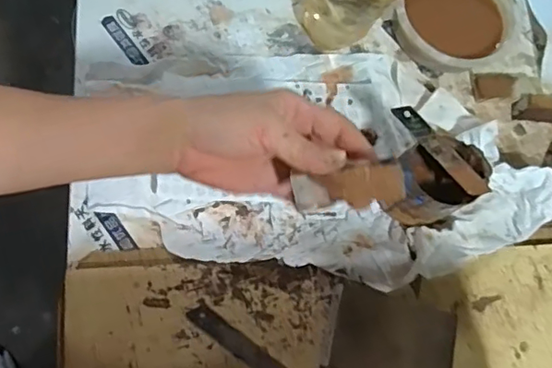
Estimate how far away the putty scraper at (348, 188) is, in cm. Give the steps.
Edges: (291, 187), (405, 183)
Physical span ≈ 7.4 cm
Span in the image = √((405 − 291)² + (187 − 183)²) = 114 px
Focal length ≈ 550 px
Distance from the camera = focal length × physical span ÷ span in the image = 550 × 7.4 ÷ 114 = 35.7 cm
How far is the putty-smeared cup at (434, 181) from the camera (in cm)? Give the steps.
Edges: (384, 211), (481, 150)
Physical span ≈ 10.2 cm
Span in the image = √((481 − 384)² + (211 − 150)²) = 115 px
Distance from the camera = focal length × physical span ÷ span in the image = 550 × 10.2 ÷ 115 = 48.8 cm
